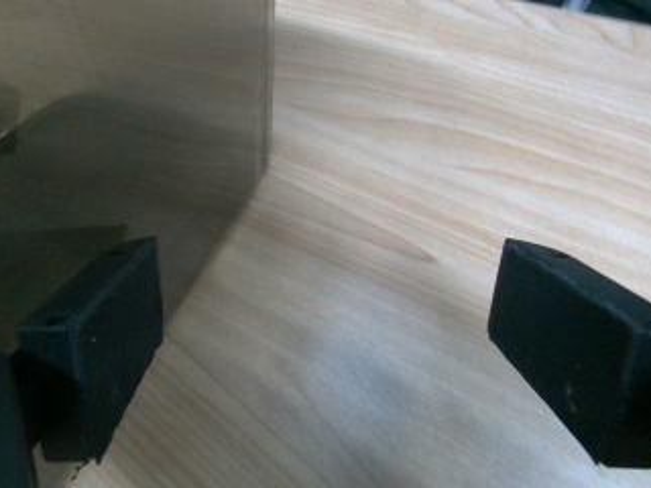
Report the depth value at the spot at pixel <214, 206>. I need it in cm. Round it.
17 cm
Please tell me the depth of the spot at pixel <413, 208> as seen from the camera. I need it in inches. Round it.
7 in
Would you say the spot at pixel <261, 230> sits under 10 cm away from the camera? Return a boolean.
false
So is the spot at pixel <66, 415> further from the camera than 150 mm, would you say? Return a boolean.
false
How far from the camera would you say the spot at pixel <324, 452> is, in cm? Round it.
12 cm
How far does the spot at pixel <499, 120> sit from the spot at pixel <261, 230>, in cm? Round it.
12 cm
